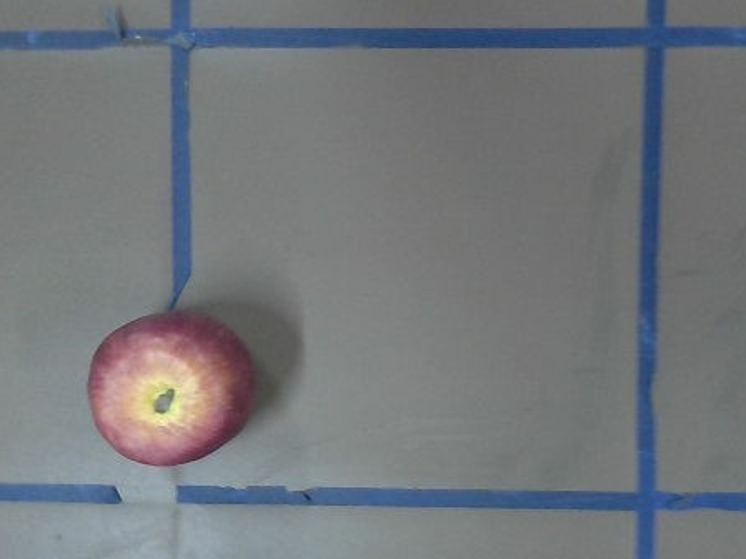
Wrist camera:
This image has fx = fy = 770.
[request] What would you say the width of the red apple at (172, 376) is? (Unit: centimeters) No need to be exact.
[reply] 8
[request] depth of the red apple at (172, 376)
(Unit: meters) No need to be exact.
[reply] 0.36
